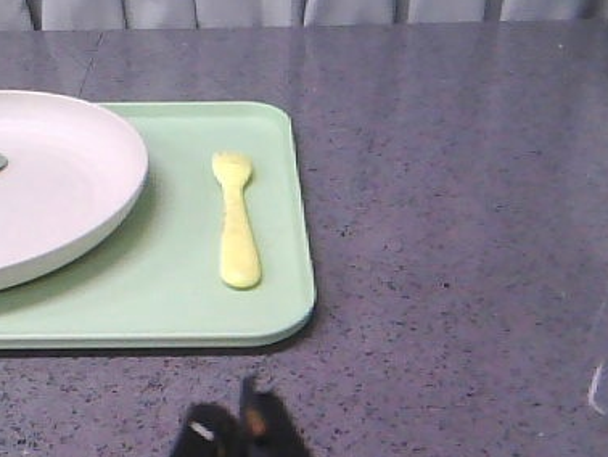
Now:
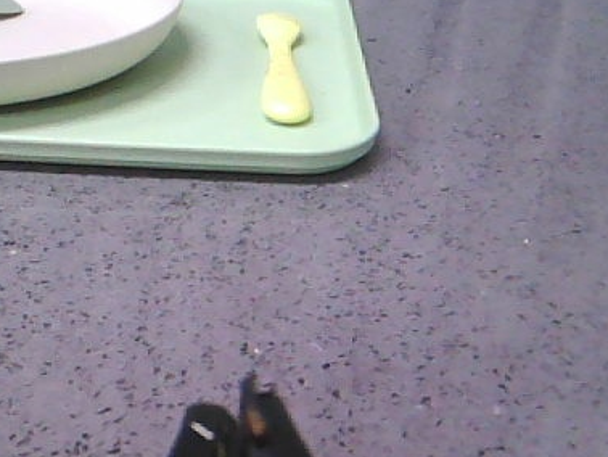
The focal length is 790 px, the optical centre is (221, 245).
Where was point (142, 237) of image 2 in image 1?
[127, 426]
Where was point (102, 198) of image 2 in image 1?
[92, 384]
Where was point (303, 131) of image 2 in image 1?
[253, 295]
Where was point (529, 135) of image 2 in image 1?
[441, 285]
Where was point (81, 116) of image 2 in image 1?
[68, 290]
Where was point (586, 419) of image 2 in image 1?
out of view
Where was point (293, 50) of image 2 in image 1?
[244, 193]
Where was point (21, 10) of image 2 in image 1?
[5, 162]
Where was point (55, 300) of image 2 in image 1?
out of view
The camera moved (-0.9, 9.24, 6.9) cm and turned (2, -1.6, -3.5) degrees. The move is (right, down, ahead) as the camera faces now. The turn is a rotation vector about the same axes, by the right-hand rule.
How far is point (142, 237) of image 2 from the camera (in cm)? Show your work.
In image 1: (127, 426)
Lens distortion: small
Without the rotation = (127, 426) rotated by (-2, 1.6, 3.5) degrees = (137, 449)
Parallax in y = 449 - 237 = 212 px
Pixels from centre = 449 - 245 = 204 px
Depth = (focal length * move down - pixels from centre * move ahead) / parallax = (790 * 9.24 - 204 * 6.9) / 212 = (7299.6 - 1407.6) / 212 = 5892 / 212 = 27.8 cm
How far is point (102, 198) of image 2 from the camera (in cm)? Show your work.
In image 1: (92, 384)
Lens distortion: small
Without the rotation = (92, 384) rotated by (-2, 1.6, 3.5) degrees = (105, 404)
Parallax in y = 404 - 198 = 206 px
Pixels from centre = 404 - 245 = 159 px
Depth = (focal length * move down - pixels from centre * move ahead) / parallax = (790 * 9.24 - 159 * 6.9) / 206 = (7299.6 - 1097.1) / 206 = 6202.5 / 206 = 30.1 cm
